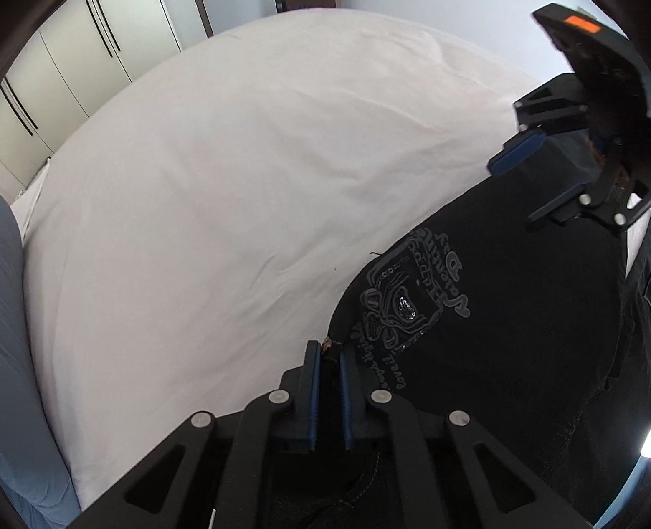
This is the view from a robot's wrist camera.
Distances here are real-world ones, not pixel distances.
The spot at pixel (117, 316) and the spot at pixel (195, 352) are 0.119m apart.
As the crow flies, the spot at pixel (272, 66) to the spot at pixel (222, 408) is 0.546m.
The direct distance between the spot at pixel (133, 431) and the spot at pixel (309, 182) works out to 0.312m.
Of the spot at pixel (117, 316) and the spot at pixel (480, 158), the one with the larger depth is the spot at pixel (480, 158).
